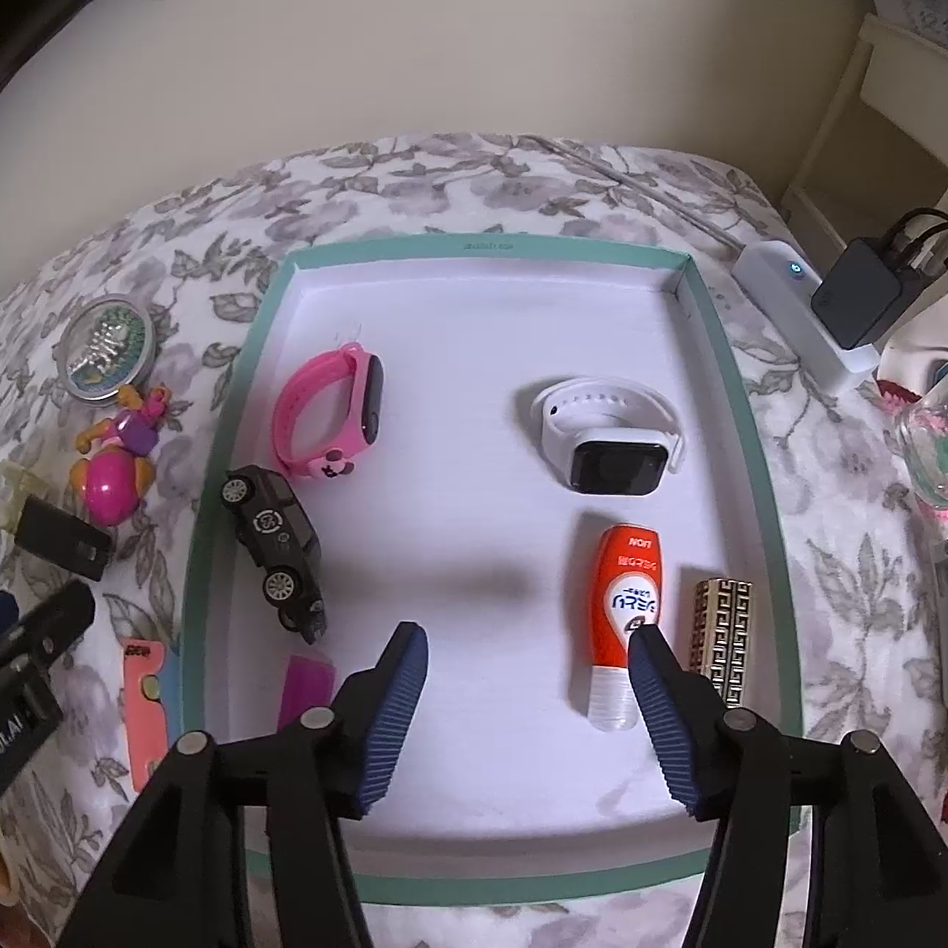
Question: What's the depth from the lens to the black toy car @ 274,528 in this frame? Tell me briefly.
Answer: 5.6 in from the camera.

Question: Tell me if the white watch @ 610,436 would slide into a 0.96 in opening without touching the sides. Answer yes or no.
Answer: no

